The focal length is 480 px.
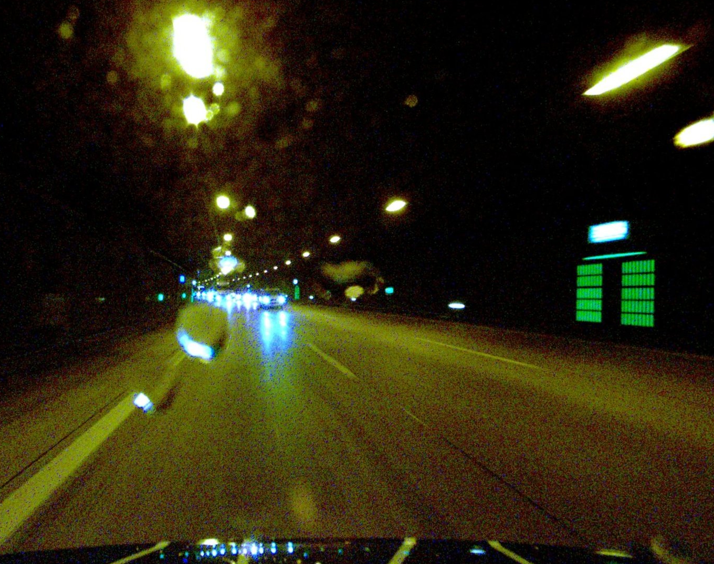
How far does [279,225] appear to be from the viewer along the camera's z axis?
24.5 m

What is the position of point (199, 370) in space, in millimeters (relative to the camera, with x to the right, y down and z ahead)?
(-3516, 1949, 9952)

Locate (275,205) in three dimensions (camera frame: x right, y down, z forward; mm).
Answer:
(-3369, -3027, 18713)

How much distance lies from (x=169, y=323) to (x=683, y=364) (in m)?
23.2

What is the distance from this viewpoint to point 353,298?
1782 inches

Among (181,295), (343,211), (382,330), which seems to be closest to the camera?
(382,330)

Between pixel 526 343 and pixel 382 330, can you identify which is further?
pixel 382 330

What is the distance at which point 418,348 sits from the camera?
1341 centimetres

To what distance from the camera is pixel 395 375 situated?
30.8ft

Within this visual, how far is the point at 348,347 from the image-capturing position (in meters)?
13.7

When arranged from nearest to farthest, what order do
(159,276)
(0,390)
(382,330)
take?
(0,390) → (382,330) → (159,276)

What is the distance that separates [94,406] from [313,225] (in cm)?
1880

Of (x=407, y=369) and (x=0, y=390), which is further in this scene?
(x=407, y=369)

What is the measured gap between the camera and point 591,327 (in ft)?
54.5

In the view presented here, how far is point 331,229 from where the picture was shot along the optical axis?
87.8ft

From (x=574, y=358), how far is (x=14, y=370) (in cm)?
1212

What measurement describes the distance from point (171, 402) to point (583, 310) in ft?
45.8

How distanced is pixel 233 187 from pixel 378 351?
23.0 ft

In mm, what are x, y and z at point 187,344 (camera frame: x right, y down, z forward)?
(-5742, 2102, 15120)

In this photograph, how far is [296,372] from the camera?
9.73m

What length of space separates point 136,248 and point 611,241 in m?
19.4

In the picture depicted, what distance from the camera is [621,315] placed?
51.6ft
